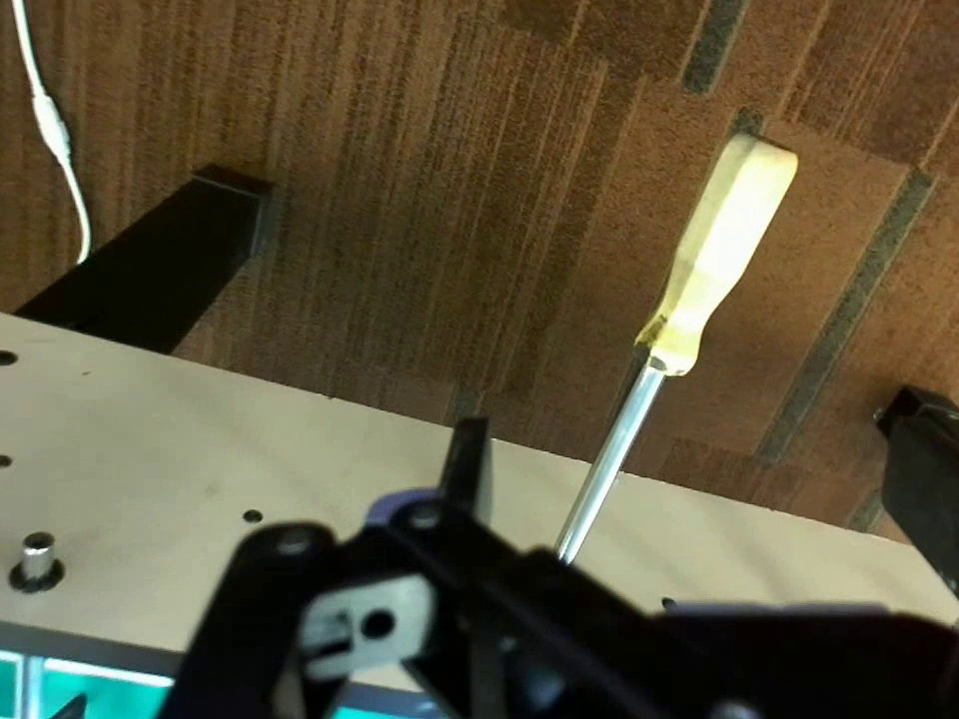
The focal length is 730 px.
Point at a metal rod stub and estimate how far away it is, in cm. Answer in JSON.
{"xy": [37, 560], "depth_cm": 41.7}
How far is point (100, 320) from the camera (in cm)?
72.5
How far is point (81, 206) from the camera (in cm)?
111.6
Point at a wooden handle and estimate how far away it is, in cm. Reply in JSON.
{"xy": [722, 245], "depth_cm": 34.7}
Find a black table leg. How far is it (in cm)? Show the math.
Position in the image: (154, 259)
Edge pixels: (127, 227), (198, 320)
Apparent size = √((198 − 127)² + (320 − 227)²) = 117 px
Real size ≈ 13.9 cm
Depth = focal length × real size / apparent size = 730 × 13.9 / 117 = 86.7 cm
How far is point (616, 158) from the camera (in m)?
1.16
